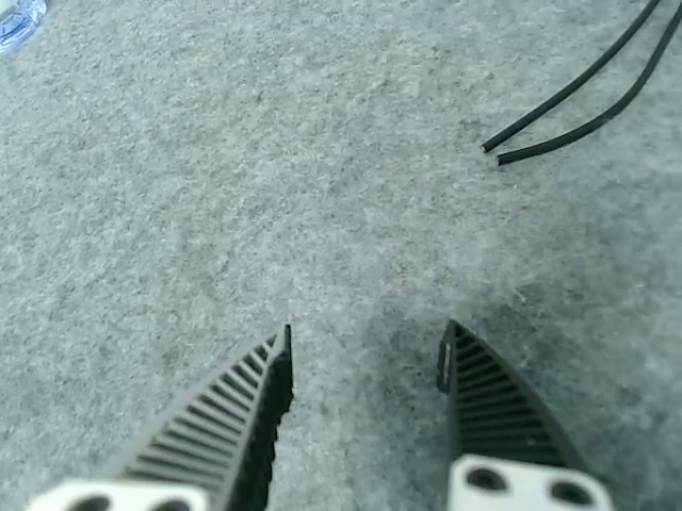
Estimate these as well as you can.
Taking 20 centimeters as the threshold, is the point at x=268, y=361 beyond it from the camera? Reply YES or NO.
NO
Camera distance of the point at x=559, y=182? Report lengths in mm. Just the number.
186
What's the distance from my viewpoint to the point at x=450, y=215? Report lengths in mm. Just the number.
193
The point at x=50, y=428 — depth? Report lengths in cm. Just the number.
20.2
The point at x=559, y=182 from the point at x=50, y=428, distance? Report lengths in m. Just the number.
0.230
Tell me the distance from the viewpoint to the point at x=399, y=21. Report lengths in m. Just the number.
0.250
